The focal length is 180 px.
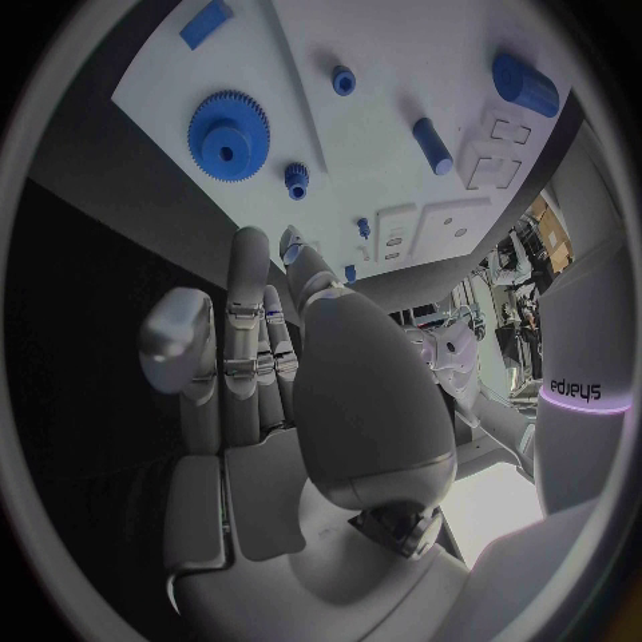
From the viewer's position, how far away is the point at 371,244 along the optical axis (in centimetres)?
25.7

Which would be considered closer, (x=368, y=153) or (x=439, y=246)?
(x=368, y=153)

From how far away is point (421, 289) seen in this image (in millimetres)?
484

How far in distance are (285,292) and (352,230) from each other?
0.650ft

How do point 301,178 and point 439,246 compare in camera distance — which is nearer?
point 301,178

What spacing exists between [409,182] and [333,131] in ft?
0.335

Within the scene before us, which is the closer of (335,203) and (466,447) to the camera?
(335,203)

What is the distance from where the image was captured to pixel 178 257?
0.671ft

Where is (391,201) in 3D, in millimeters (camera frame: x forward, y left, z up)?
(180, -86, 110)

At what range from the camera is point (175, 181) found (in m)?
0.116

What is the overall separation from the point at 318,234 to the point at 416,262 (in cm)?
21.8

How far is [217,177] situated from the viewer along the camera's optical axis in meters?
0.109

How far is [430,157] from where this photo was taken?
0.088 meters

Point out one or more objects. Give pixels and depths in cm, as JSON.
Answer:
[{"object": "gear", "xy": [228, 134], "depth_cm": 8.2}]

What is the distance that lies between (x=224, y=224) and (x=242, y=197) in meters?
0.047

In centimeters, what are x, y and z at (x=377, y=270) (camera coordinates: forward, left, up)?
(34.0, -12.2, 7.8)

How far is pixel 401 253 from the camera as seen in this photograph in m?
0.273

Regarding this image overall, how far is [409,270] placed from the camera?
1.196ft
